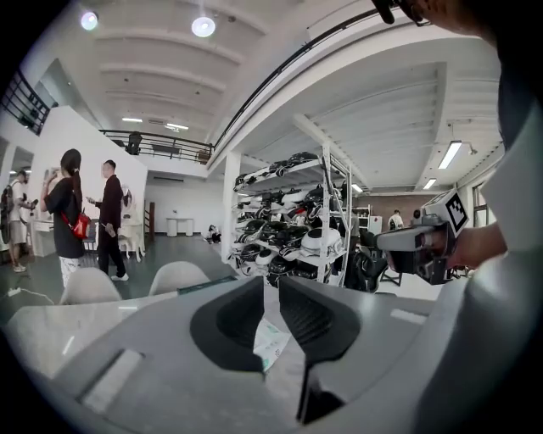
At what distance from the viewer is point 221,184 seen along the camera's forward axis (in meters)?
5.792

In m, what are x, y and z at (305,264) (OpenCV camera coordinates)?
(0.376, 0.545, 1.298)

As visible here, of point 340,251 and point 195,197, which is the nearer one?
point 340,251

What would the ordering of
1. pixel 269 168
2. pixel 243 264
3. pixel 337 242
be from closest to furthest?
1. pixel 337 242
2. pixel 269 168
3. pixel 243 264

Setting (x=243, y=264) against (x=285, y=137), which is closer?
(x=243, y=264)

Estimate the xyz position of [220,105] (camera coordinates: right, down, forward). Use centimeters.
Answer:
(-227.6, -490.5, 450.6)

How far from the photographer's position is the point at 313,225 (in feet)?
5.595

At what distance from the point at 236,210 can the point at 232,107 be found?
14.553 ft

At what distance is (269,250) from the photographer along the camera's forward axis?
1.798m

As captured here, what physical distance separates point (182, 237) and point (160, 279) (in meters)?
5.023

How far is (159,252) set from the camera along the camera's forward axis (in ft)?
8.868

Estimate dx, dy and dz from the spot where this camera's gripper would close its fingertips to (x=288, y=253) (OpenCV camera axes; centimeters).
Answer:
(15.4, 32.2, 106.4)

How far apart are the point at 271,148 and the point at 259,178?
1.577m

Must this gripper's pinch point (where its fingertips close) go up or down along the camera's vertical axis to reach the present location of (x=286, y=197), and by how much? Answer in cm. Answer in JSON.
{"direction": "up", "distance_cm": 24.4}

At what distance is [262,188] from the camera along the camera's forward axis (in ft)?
7.753

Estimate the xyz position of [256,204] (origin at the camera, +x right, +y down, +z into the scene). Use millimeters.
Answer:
(-200, -136, 1791)

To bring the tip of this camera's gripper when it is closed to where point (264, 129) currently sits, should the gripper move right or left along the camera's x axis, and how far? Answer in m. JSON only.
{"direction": "left", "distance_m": 0.107}

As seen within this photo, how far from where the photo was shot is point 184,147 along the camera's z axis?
4.225m

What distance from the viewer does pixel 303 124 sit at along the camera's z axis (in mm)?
1626

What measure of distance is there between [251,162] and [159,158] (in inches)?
123.90

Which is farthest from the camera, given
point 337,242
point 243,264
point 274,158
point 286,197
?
point 274,158

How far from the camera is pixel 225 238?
2.526 metres

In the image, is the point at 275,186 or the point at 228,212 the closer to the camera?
the point at 275,186

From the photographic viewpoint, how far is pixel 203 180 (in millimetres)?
5243

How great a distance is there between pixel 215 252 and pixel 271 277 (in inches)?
102.50

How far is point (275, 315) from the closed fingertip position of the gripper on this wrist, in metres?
0.438

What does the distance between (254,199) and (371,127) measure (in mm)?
2346
